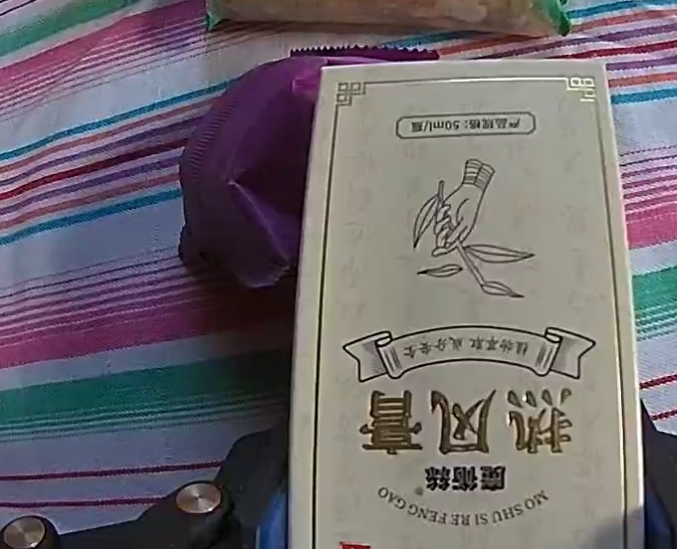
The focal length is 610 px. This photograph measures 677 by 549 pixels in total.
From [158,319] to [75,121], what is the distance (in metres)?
0.074

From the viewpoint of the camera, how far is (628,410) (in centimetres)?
7.8

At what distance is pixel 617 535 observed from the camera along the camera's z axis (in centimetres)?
7.3

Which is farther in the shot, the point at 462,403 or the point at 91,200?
the point at 91,200

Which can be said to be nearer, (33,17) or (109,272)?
(109,272)

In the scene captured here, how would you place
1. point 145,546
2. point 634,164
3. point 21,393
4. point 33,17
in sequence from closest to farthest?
point 145,546 → point 634,164 → point 21,393 → point 33,17

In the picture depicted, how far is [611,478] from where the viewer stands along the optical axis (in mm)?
76

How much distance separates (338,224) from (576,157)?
0.128 ft

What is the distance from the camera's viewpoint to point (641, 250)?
0.424ft

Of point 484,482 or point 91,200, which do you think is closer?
point 484,482

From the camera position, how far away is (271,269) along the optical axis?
0.119 meters

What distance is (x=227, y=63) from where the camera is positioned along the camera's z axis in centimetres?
17.2

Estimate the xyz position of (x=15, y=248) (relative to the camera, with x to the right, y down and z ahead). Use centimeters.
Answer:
(-10.2, -0.6, 17.3)

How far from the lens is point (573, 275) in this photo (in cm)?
8.5

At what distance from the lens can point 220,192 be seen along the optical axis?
0.119 metres

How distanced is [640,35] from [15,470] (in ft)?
0.707

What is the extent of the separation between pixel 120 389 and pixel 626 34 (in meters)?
0.166

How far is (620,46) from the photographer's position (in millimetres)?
144

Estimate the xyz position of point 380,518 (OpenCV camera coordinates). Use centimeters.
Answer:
(0.5, 3.5, 8.2)

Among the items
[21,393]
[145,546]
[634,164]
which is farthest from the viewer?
[21,393]

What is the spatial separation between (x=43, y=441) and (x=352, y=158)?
0.122 metres

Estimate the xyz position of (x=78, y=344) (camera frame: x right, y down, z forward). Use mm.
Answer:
(-73, 20, 158)

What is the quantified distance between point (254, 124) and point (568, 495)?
3.51 inches
